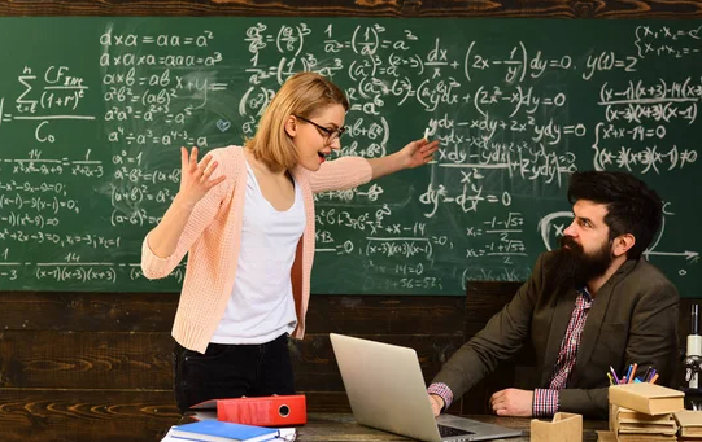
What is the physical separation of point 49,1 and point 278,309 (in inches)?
73.1

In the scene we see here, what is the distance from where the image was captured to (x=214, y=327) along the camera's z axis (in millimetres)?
2597

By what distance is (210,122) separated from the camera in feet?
12.8

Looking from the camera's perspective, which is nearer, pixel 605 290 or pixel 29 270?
pixel 605 290

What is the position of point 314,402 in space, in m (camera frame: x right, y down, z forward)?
(-0.14, 0.72, 3.98)

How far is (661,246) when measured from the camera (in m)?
3.91

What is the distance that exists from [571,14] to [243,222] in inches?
74.5

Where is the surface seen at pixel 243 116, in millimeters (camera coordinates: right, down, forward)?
(-421, -411, 3900)

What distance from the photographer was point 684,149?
3889 millimetres

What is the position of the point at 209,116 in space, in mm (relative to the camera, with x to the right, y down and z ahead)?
(-552, -410, 3888)

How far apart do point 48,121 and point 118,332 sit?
2.86 ft

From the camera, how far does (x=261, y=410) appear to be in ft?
7.34

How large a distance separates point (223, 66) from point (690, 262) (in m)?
1.97

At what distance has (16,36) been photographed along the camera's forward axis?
387 centimetres

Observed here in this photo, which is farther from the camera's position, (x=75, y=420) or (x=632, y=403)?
(x=75, y=420)

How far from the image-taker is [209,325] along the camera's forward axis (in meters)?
2.60

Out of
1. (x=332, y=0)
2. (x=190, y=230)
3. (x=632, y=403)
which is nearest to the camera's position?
(x=632, y=403)

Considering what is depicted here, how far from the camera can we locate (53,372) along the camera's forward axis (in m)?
3.95

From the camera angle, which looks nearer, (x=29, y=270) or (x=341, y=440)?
(x=341, y=440)

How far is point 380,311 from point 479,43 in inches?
44.1

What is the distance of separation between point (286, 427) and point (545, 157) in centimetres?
201

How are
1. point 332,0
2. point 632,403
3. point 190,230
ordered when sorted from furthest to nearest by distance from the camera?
point 332,0, point 190,230, point 632,403

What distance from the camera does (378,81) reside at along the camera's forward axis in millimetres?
3908
